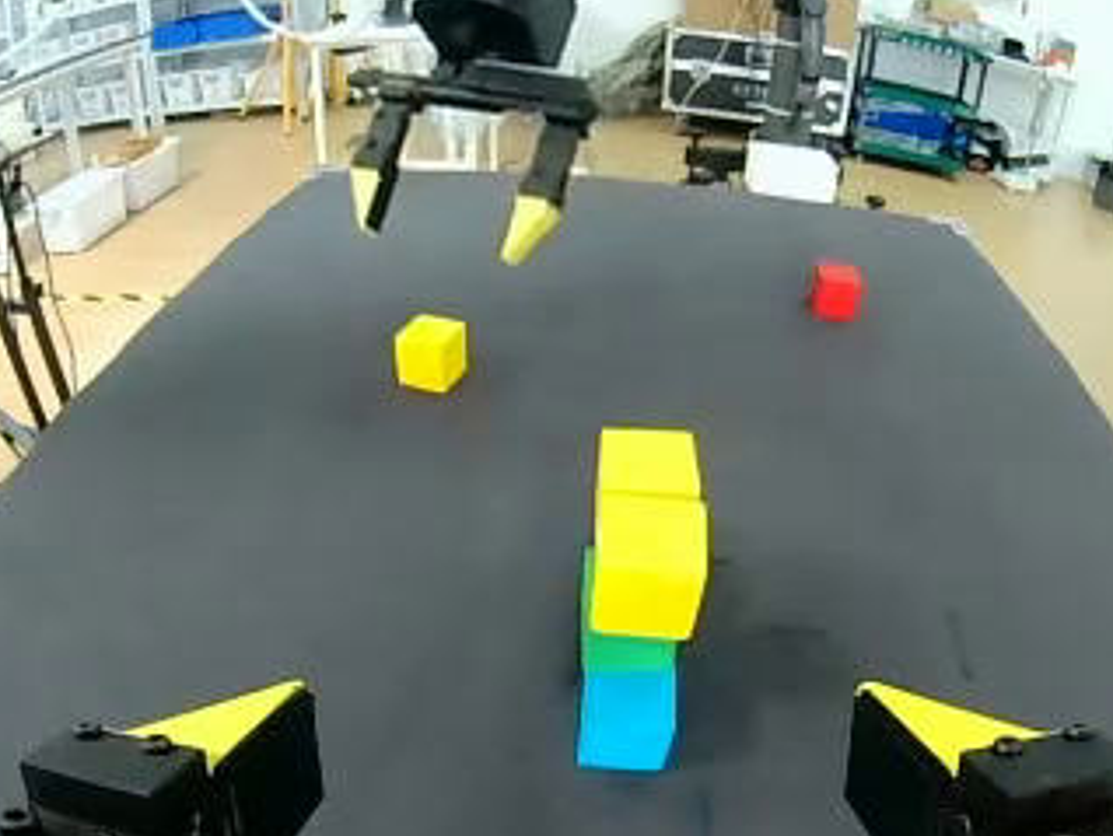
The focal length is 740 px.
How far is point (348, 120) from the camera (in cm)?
362.0
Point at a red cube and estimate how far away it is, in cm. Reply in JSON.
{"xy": [841, 285], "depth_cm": 49.3}
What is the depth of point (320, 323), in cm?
46.0
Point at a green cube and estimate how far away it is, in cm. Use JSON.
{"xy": [607, 652], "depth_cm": 23.4}
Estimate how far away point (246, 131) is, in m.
3.553
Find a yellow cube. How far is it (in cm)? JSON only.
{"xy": [645, 592], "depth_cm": 20.3}
